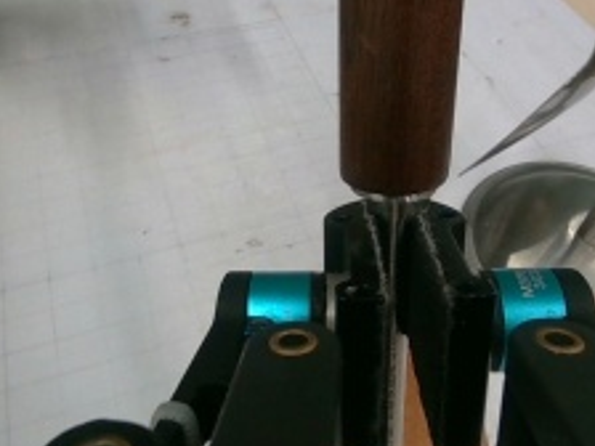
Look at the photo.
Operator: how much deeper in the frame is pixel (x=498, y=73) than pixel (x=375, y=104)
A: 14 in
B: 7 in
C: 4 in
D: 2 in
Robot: A
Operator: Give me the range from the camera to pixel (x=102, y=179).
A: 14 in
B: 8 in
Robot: A
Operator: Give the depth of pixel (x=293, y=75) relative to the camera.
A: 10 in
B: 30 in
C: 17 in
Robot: C
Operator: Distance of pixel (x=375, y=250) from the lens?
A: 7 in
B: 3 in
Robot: B
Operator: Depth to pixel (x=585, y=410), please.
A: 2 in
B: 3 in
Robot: A
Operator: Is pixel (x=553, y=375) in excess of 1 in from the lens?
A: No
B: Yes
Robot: B
